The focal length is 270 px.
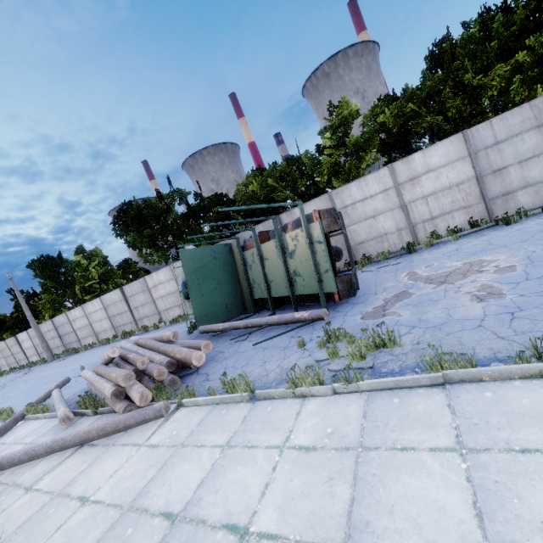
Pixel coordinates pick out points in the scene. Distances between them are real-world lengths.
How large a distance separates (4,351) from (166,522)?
4331 cm

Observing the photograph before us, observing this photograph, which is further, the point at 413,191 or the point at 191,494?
the point at 413,191

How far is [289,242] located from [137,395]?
5730 mm

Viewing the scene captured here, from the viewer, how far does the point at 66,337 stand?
1031 inches

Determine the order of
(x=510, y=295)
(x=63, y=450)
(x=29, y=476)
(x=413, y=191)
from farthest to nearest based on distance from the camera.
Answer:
(x=413, y=191) > (x=63, y=450) > (x=29, y=476) > (x=510, y=295)

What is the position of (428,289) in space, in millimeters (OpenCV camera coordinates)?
(3902, 452, 6730)

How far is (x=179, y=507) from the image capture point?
10.7ft

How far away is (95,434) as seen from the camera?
224 inches

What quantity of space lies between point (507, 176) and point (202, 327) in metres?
12.9

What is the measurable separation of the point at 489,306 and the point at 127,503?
21.3 feet

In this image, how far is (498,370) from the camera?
10.5 ft

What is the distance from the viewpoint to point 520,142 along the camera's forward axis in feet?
32.6

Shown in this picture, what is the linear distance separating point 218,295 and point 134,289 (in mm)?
12153

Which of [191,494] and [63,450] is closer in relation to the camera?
[191,494]

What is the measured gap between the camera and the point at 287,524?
8.43 feet

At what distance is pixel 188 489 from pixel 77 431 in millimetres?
4009

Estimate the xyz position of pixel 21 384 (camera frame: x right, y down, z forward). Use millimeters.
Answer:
(-17055, 7731, 18531)

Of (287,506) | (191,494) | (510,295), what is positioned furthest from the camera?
(510,295)

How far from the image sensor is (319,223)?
7.44m

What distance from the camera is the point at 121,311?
2172 centimetres

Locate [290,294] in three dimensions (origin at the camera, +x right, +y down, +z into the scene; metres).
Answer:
(0.63, 0.77, 8.96)

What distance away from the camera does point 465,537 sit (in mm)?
1984

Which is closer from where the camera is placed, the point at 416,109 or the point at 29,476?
the point at 29,476
